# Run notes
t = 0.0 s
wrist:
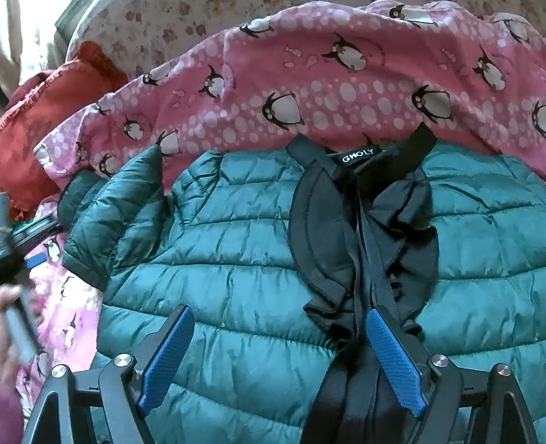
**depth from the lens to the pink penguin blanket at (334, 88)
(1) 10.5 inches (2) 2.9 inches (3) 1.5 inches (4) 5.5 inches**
1

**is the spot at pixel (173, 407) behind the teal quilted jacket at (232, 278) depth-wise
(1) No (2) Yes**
1

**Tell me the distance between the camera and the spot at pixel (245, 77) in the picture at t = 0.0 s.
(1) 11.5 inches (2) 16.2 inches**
1

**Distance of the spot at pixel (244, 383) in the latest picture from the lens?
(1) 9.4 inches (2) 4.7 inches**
2

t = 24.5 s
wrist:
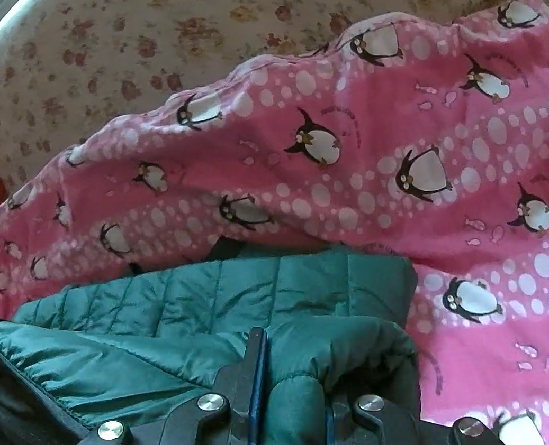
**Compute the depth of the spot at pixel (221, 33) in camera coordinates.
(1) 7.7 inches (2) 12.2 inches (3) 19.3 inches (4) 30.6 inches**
2

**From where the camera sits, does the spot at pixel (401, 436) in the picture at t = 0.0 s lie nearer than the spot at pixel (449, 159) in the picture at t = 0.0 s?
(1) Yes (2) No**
1

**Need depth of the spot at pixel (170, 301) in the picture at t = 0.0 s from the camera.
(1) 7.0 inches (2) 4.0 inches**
1

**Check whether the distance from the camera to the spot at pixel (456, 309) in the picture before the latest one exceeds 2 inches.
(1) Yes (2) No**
1

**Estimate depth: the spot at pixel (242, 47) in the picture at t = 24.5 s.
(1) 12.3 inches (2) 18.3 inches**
1

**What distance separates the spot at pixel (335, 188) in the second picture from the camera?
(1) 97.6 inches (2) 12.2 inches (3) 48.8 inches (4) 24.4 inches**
2

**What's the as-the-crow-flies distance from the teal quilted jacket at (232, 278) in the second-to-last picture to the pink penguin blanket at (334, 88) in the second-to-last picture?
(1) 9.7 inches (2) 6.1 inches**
1

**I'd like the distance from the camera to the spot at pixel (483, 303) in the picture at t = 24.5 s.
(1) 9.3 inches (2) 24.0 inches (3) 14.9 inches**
1

